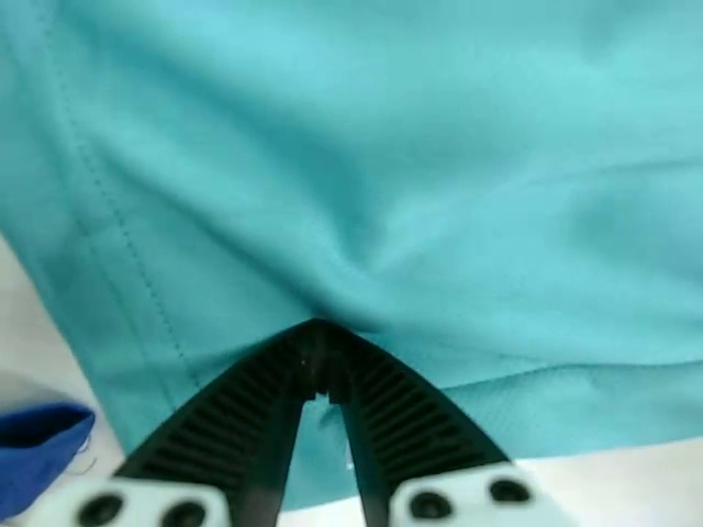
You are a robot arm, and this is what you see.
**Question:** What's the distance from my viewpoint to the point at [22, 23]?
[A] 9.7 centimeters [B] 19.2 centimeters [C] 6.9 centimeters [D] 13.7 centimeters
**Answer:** A

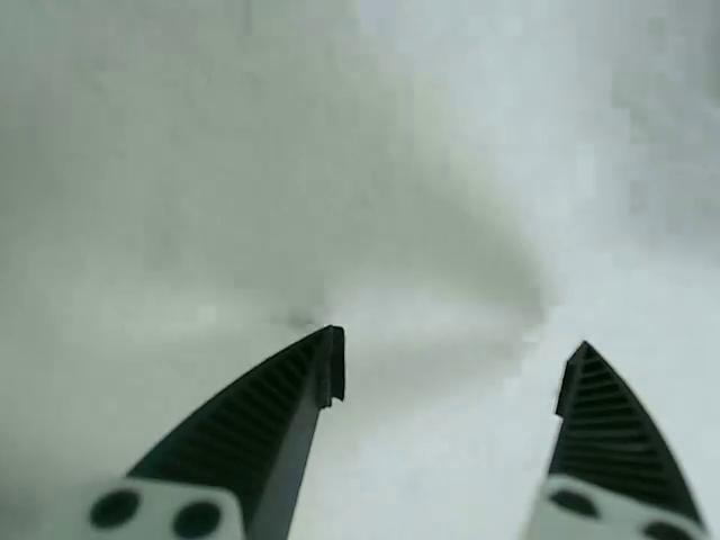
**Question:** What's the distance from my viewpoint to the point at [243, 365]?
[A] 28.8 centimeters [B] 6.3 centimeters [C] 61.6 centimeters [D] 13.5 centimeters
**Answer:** D

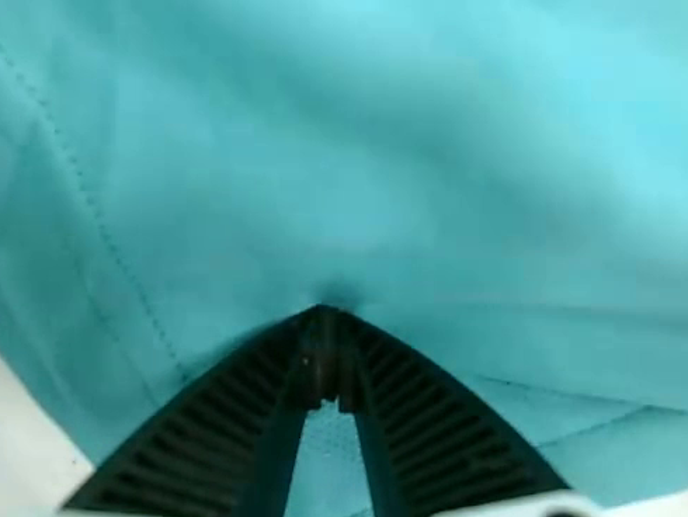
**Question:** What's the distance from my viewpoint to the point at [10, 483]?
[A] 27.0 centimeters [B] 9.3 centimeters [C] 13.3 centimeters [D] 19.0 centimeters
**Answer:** C

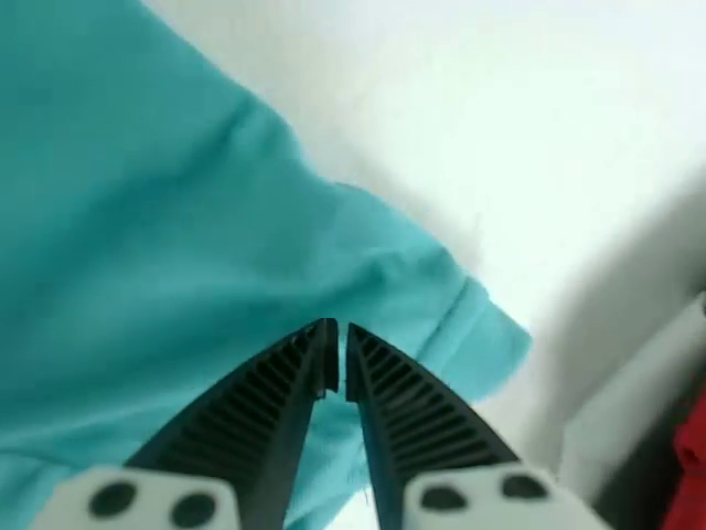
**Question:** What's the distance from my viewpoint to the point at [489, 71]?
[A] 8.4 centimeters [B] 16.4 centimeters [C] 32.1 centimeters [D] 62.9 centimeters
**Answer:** B

